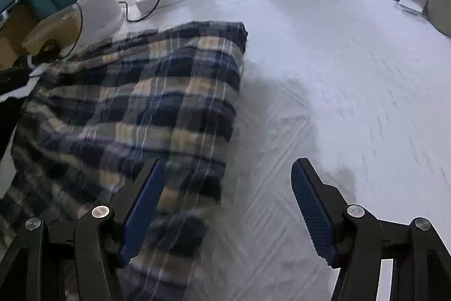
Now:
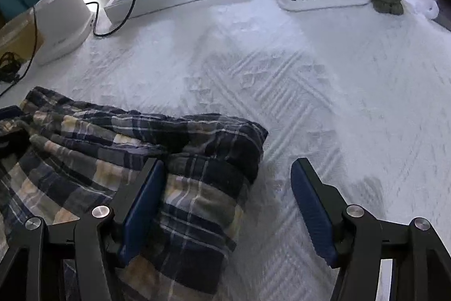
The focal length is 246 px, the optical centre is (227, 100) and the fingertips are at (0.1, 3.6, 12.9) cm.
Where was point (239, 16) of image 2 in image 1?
[232, 0]
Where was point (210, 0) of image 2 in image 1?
out of view
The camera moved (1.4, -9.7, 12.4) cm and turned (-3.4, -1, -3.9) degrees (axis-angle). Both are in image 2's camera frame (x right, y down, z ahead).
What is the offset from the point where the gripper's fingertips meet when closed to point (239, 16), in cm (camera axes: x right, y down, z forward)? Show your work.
Same point in image 1: (232, 0)
Lens distortion: too large to triangulate
Depth ≈ 23.5 cm
Right of the camera ≈ 1.3 cm
Down from the camera ≈ -8.4 cm
Offset = (right, down, depth) - fingertips = (1.3, -8.4, 23.5) - (0.1, 3.6, 12.9) = (1.2, -12.0, 10.6) cm
Between the fingers? no
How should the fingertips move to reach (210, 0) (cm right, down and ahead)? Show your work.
Same point in image 1: out of view, so can't triangulate
Depth ≈ 27.3 cm
Right of the camera ≈ -1.9 cm
Down from the camera ≈ -11.8 cm
Offset = (right, down, depth) - fingertips = (-1.9, -11.8, 27.3) - (0.1, 3.6, 12.9) = (-2.0, -15.4, 14.4) cm
Between the fingers? no
